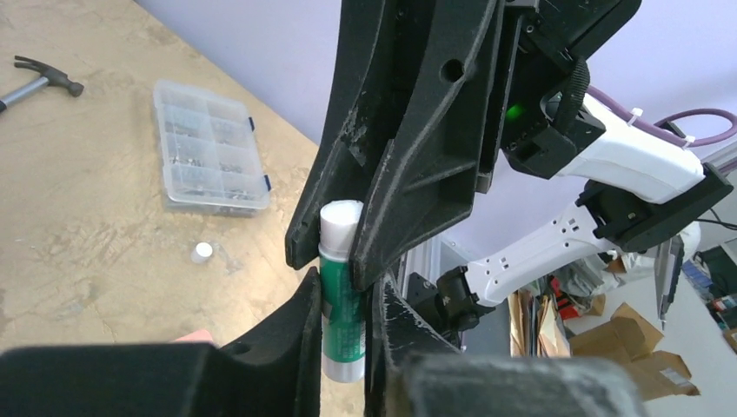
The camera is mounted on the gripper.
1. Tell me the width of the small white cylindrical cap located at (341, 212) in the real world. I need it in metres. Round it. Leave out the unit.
0.01
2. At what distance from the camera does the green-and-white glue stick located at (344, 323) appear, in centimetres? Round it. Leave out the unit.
13
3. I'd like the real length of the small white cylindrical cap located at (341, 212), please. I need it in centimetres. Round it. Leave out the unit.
2
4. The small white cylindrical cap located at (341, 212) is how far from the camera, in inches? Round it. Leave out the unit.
5
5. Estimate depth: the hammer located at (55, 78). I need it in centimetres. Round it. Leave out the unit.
45
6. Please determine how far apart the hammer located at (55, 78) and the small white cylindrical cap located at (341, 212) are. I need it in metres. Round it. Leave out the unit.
0.53
